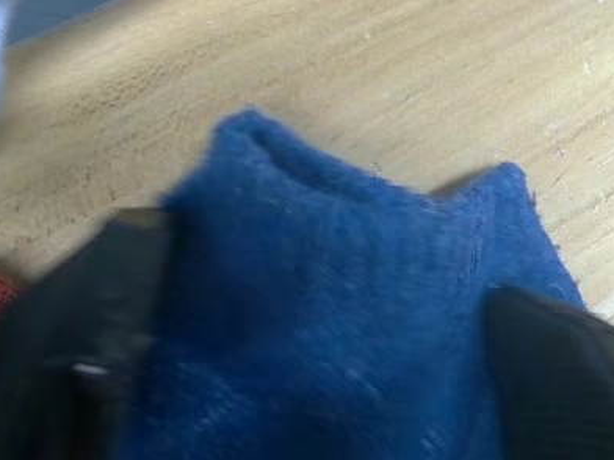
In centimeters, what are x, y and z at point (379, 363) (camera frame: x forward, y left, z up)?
(9.8, -1.2, -2.2)

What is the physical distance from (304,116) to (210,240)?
0.175 feet

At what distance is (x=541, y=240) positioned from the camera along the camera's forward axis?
13.4cm

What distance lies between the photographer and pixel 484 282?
11.3 centimetres

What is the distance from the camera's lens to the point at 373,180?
0.392ft

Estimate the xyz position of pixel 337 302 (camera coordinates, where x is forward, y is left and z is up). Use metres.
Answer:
(0.098, -0.005, -0.012)

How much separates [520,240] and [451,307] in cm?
3.4

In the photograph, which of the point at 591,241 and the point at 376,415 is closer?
the point at 376,415

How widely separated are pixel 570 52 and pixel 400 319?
0.097m

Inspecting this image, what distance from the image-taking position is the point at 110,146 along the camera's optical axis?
0.138 meters

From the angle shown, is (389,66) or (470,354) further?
(389,66)

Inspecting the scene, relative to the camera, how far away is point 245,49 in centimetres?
14.7

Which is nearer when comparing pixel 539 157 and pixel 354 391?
pixel 354 391

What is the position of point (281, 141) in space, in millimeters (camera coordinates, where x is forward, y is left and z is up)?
(123, 5, 18)

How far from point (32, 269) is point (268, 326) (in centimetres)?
5.8

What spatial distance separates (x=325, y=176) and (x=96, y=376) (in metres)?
0.063

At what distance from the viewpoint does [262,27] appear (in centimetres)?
14.9

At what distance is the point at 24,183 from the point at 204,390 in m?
0.070

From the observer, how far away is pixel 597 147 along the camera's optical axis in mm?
151

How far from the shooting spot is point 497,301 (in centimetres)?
10.7

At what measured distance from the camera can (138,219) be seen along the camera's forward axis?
0.291 feet
